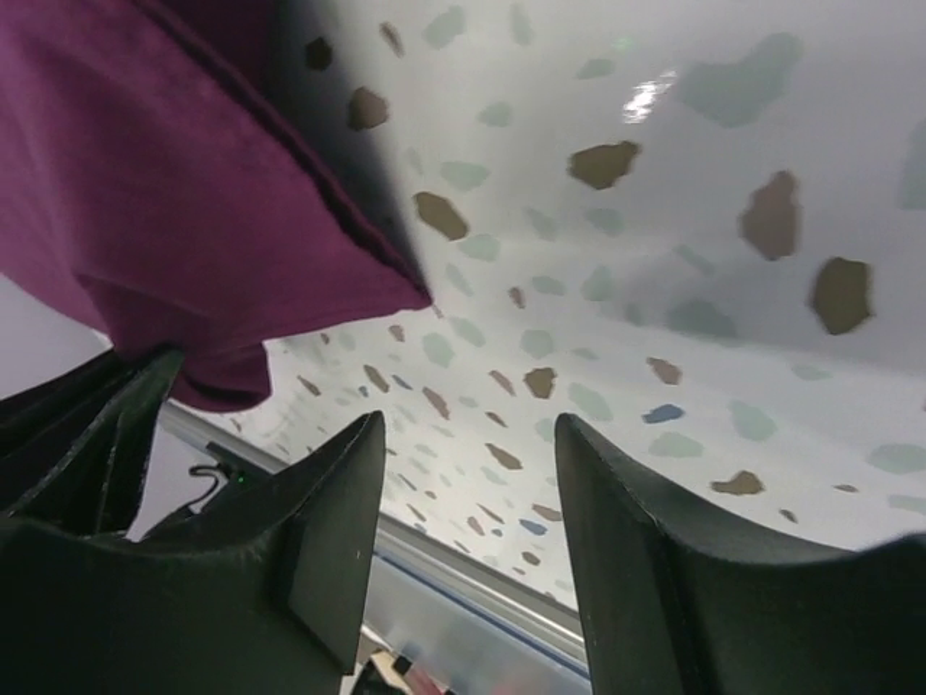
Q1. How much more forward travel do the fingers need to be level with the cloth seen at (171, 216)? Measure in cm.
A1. 6.1 cm

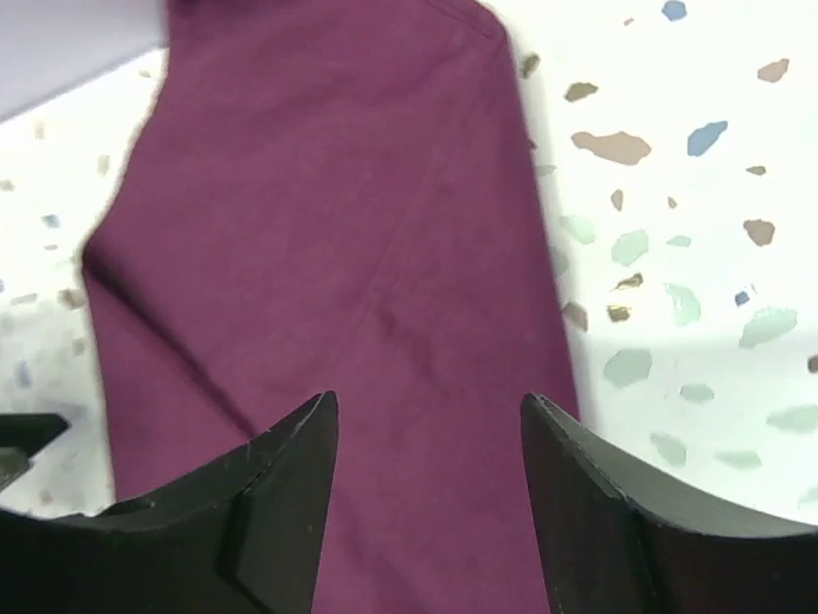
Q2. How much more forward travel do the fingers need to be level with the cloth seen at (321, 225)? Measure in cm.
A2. 13.9 cm

